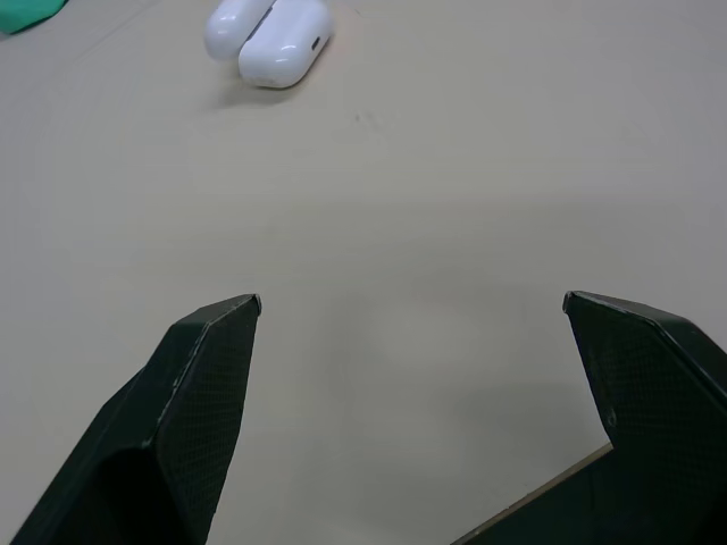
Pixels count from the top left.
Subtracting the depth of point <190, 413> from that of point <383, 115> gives 13.7 cm.
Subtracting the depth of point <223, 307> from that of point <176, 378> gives -2.4 cm.
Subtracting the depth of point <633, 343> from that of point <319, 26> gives 15.9 cm.
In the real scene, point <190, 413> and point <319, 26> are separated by 22.8 cm, point to point.
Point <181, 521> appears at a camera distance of 6.1 cm.
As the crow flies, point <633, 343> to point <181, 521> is 7.6 cm.
